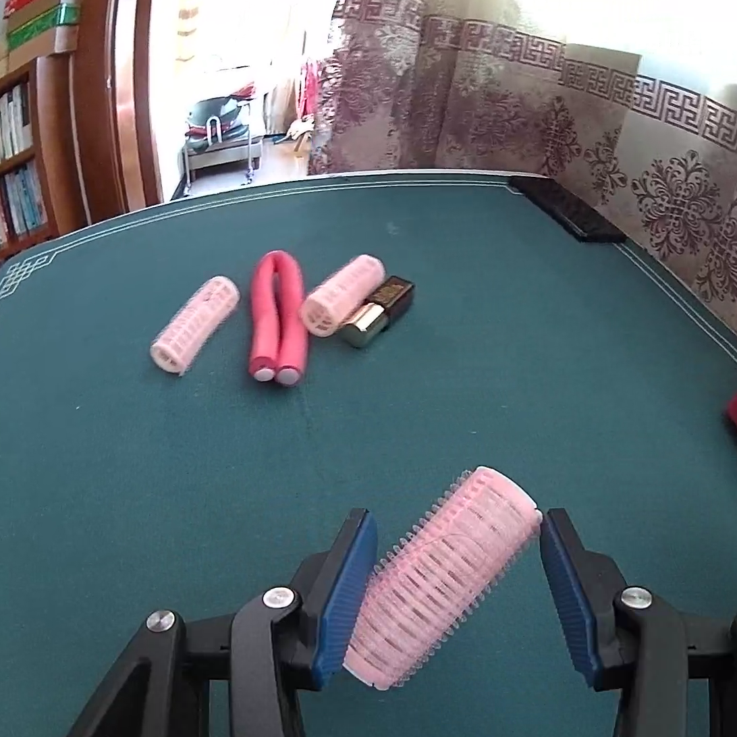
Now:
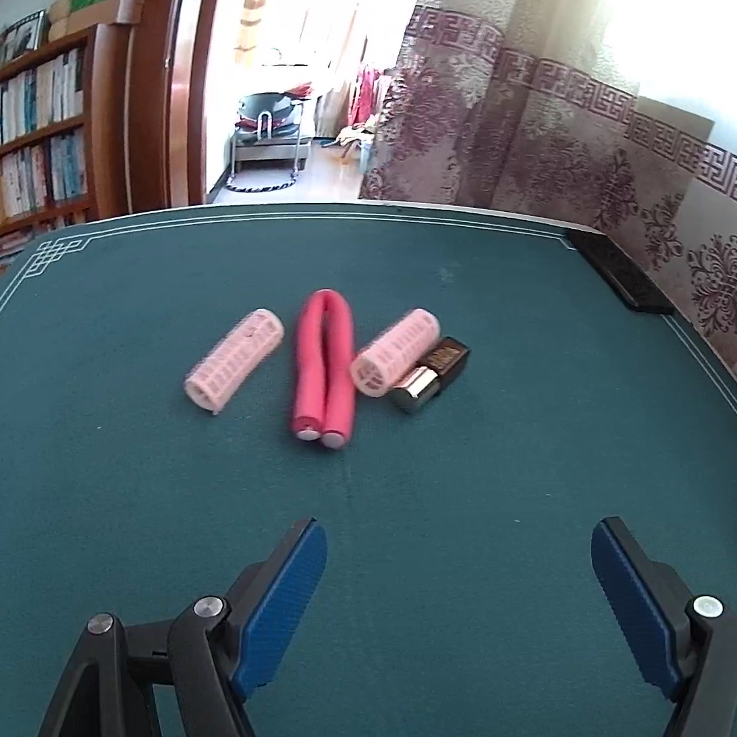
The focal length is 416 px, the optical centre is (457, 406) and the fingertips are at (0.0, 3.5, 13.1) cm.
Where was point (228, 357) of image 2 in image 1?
[188, 321]
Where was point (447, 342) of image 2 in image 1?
[391, 280]
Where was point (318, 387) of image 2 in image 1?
[272, 333]
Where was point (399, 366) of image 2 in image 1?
[346, 304]
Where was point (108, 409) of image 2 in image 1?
[85, 390]
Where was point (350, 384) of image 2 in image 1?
[302, 327]
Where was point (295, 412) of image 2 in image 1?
[251, 356]
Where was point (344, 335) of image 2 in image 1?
[294, 287]
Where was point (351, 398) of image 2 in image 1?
[303, 339]
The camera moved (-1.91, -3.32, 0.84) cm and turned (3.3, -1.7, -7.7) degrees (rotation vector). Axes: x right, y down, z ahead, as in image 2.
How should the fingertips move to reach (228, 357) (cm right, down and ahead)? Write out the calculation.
Match in image 1: (188, 321)
Lens distortion: too large to triangulate
Depth by eye ≈ 20.9 cm
Right of the camera ≈ -13.0 cm
Down from the camera ≈ -2.8 cm
Offset = (right, down, depth) − fingertips = (-13.0, -2.8, 20.9) − (0.0, 3.5, 13.1) = (-13.0, -6.3, 7.8) cm
Would the fingertips close on that exact spot? no
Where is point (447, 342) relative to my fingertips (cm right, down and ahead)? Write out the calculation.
Match in image 1: (391, 280)
Lens distortion: too large to triangulate
Depth by eye ≈ 27.1 cm
Right of the camera = (x − centre x) × depth ÷ focal length = (447 − 457) × 27.1 ÷ 416 = -0.7 cm
Down from the camera = (y − centre y) × depth ÷ focal length = (342 − 406) × 27.1 ÷ 416 = -4.2 cm
Offset = (right, down, depth) − fingertips = (-0.7, -4.2, 27.1) − (0.0, 3.5, 13.1) = (-0.7, -7.7, 14.0) cm
Would the fingertips close on that exact spot? no
